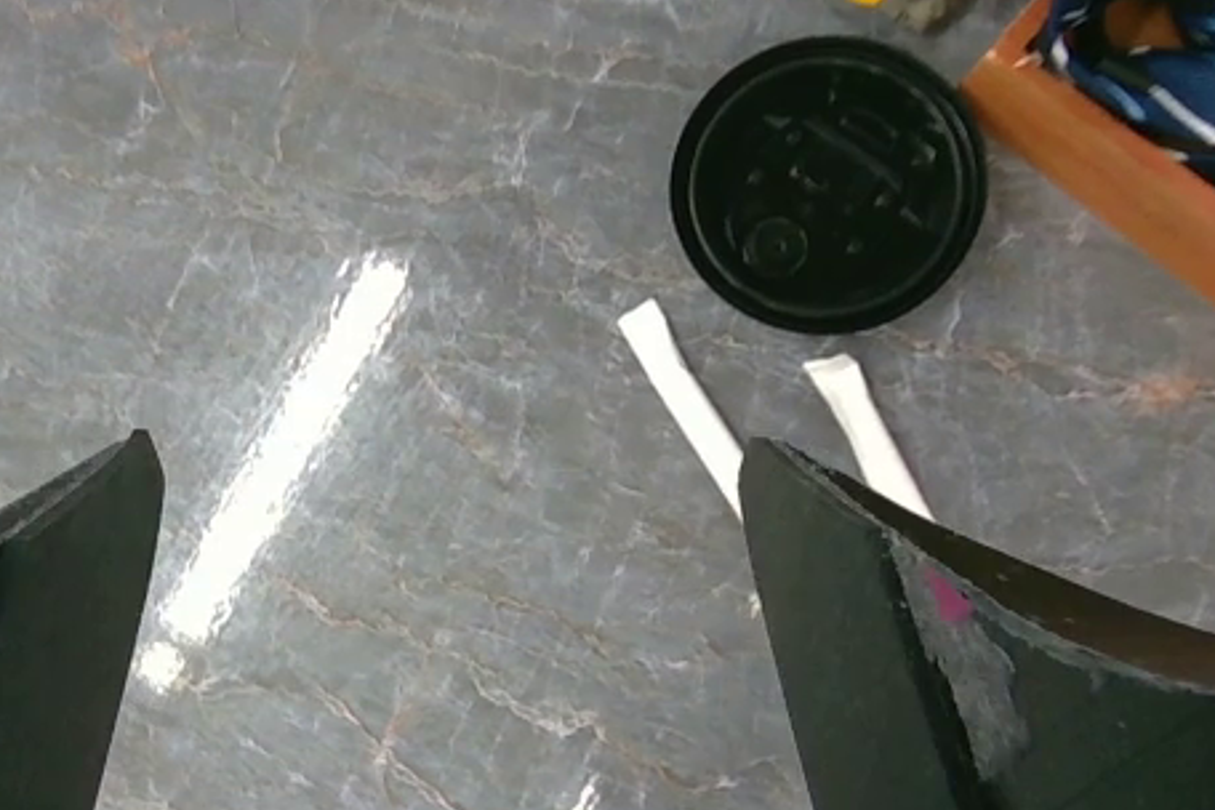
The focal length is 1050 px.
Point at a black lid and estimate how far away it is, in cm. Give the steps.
Position in the image: (829, 163)
Edge pixels: (672, 185), (984, 185)
Size in pixels = 984 − 672 = 312 px
Physical size ≈ 8.9 cm
Distance from the camera = focal length × physical size / size in pixels = 1050 × 8.9 / 312 = 30.0 cm
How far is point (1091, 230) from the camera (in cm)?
31.4
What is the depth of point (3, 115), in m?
0.405
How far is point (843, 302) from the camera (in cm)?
31.1
